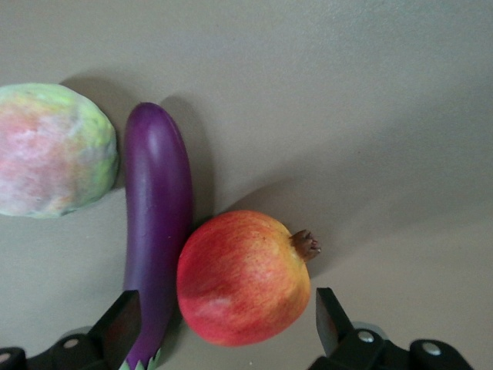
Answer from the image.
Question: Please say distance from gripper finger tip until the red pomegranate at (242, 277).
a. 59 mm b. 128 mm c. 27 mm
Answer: c

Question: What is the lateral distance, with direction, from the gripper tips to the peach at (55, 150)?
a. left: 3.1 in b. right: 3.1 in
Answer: a

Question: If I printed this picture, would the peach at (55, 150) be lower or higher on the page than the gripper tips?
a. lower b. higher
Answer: b

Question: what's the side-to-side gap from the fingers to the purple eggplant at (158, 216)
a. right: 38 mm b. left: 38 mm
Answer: b

